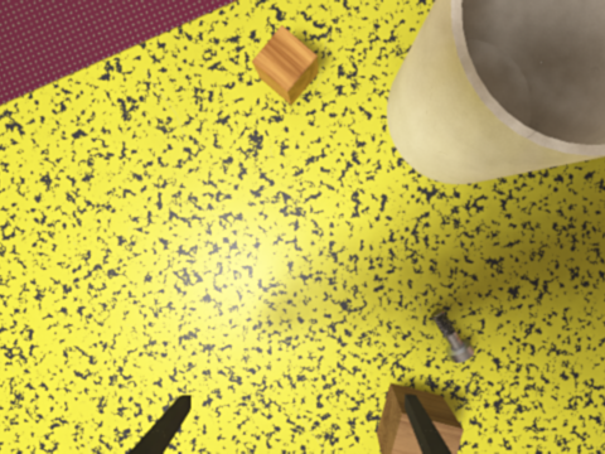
<question>I'd like to know how much farther the spot at (223, 300) is than the block at pixel (400, 429) from where the camera is. Reply in plain English.</question>
<answer>The camera's distance to the spot at (223, 300) is greater than its distance to the block at pixel (400, 429) by 4cm.</answer>
<question>Please tell me the depth of the mug at pixel (551, 82) as seen from the camera. Reply in plain English.</question>
<answer>The mug at pixel (551, 82) lies at roughly 17cm from the camera.</answer>
<question>Give me the depth of the bolt at pixel (456, 344). Reply in plain English.</question>
<answer>The camera sees the bolt at pixel (456, 344) at a depth of 19cm.</answer>
<question>How distant is the spot at (281, 310) from the mug at pixel (551, 82)? Reply in plain English.</question>
<answer>A string stretched from the mug at pixel (551, 82) to the spot at (281, 310) would measure 19cm.</answer>
<question>The spot at (373, 22) — depth? Reply in plain English.</question>
<answer>The spot at (373, 22) has a depth from the camera of 20cm.</answer>
<question>depth from camera for the spot at (144, 48)
Reply in plain English.</question>
<answer>From where the picture was taken, the spot at (144, 48) is about 20cm away.</answer>
<question>the depth at the spot at (598, 197)? Reply in plain English.</question>
<answer>From the viewpoint of this photo, the spot at (598, 197) is 19cm away.</answer>
<question>What's the straight distance from the block at pixel (400, 429) over to the spot at (373, 22)? Reply in plain English.</question>
<answer>The actual distance between the block at pixel (400, 429) and the spot at (373, 22) is close to 22cm.</answer>
